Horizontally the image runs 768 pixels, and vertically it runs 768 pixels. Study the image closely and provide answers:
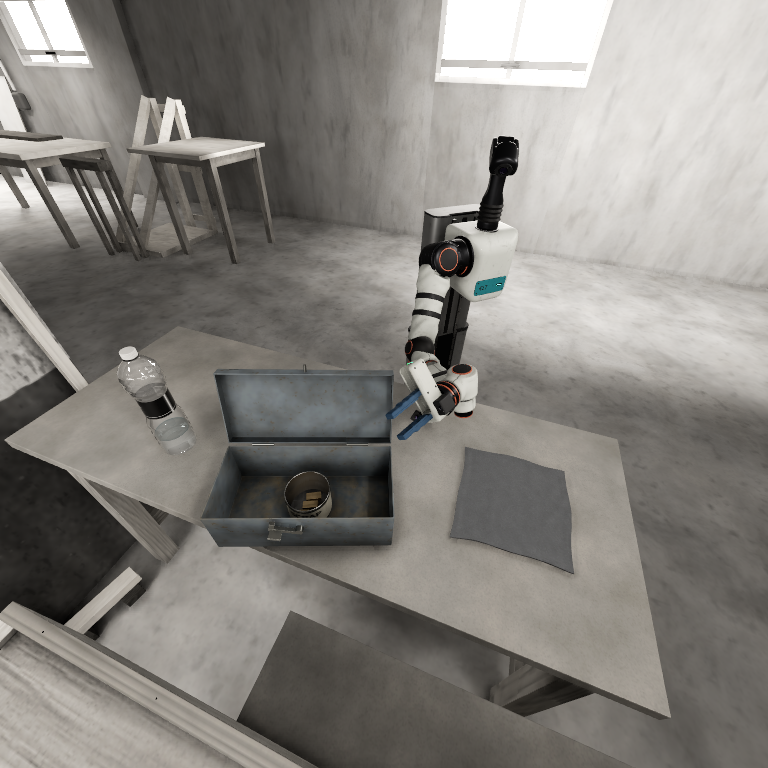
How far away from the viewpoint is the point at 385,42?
142.73 inches

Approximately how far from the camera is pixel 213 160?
3276 millimetres

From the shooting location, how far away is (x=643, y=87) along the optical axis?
3.206m

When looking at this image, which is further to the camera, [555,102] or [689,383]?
[555,102]

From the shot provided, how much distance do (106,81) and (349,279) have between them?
15.670ft

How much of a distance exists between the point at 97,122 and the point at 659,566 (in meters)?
8.428

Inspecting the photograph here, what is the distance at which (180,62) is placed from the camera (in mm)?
4420

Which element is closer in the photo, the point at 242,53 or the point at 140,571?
the point at 140,571

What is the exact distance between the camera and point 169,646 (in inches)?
51.33

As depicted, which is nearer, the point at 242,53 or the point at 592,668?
the point at 592,668

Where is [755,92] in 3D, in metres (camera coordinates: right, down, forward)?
(3.241, -2.543, 3.003)

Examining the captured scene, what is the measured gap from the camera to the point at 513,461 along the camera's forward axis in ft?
3.074

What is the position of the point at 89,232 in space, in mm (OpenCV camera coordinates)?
(-3867, -1989, 4519)

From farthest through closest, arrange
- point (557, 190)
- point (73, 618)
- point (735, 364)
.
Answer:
1. point (557, 190)
2. point (735, 364)
3. point (73, 618)

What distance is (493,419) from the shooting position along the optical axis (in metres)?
1.057

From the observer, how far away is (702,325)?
10.444ft

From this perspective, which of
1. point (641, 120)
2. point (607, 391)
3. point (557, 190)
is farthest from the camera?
point (557, 190)

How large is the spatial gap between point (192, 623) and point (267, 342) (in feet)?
6.332

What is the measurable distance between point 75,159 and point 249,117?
2.180 m

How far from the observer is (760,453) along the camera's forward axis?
2078 mm

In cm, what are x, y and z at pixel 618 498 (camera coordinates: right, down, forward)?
(59.1, 28.8, 86.7)

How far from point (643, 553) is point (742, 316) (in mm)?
3182

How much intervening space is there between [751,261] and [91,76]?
8.811 meters
